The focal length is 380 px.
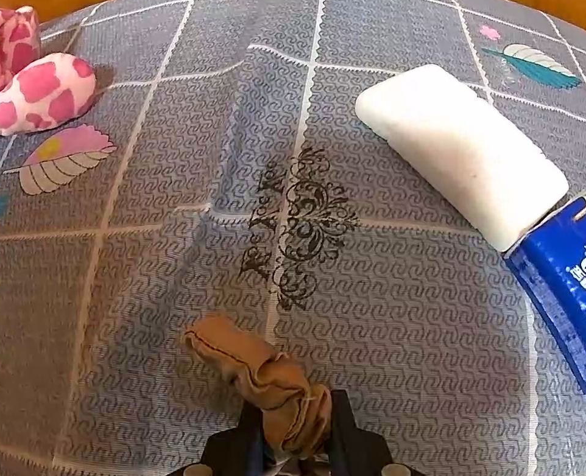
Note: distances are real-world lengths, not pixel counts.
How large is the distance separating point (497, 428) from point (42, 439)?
18.0cm

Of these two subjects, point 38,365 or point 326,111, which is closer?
point 38,365

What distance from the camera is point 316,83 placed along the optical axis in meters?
0.19

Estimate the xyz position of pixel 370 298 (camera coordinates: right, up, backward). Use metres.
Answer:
(0.029, -0.022, -0.136)

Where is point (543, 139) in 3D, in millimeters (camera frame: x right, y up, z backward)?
(141, 63, -176)

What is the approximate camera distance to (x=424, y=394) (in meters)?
0.12

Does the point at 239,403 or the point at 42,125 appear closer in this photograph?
the point at 239,403

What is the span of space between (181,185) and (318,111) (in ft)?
0.25

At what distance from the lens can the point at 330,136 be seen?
0.17 meters

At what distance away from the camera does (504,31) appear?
0.23 metres

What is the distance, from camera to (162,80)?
204mm

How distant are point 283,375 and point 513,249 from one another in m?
0.10

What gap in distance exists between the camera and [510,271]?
0.458 ft

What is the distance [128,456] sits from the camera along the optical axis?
0.358 ft

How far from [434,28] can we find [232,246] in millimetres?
210

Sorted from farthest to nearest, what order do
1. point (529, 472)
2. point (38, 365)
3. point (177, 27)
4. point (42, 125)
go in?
point (177, 27)
point (42, 125)
point (38, 365)
point (529, 472)

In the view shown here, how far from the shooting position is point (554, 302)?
0.12 m

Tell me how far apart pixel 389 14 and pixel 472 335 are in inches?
8.77

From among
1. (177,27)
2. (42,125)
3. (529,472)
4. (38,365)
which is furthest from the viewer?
(177,27)

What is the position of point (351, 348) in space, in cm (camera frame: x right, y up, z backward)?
(2.1, -3.9, -12.7)

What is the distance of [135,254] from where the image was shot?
5.88 inches

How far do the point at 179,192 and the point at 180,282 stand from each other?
0.146 ft
